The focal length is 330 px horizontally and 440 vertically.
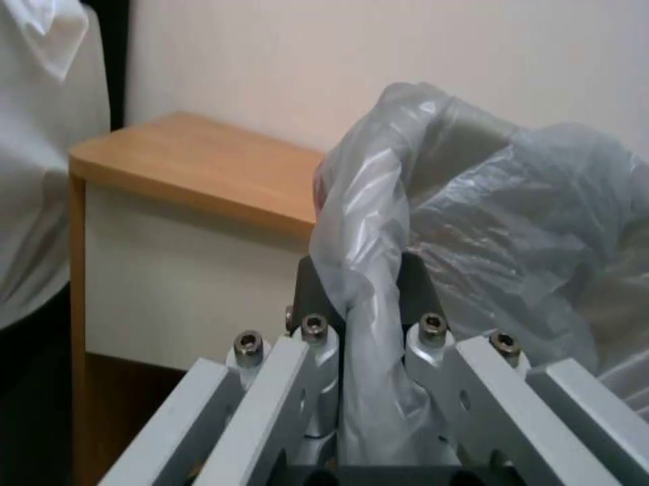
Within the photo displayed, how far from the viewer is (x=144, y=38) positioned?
0.56 m

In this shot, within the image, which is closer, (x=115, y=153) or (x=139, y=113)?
(x=115, y=153)

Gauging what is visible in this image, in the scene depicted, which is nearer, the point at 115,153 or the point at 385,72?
the point at 115,153

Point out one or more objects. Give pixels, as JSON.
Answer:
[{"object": "pinched garbage bag", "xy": [378, 223]}]

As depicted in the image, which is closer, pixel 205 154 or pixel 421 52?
pixel 205 154

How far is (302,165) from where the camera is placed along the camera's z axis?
1.633ft

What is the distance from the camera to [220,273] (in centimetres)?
33.0

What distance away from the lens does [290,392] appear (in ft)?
0.25

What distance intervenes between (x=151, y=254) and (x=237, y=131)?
0.996ft

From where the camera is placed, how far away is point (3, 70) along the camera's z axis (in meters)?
0.31

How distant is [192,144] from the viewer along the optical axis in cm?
41.6

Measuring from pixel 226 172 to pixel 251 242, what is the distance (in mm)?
75

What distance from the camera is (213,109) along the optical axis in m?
0.60

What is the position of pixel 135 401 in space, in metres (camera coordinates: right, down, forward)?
(-0.297, 0.187, 0.511)

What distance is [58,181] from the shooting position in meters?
0.37

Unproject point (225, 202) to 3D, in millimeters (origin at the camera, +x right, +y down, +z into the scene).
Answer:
(-89, -26, 293)

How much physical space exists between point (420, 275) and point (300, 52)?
546mm

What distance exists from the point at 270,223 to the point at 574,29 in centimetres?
67.1
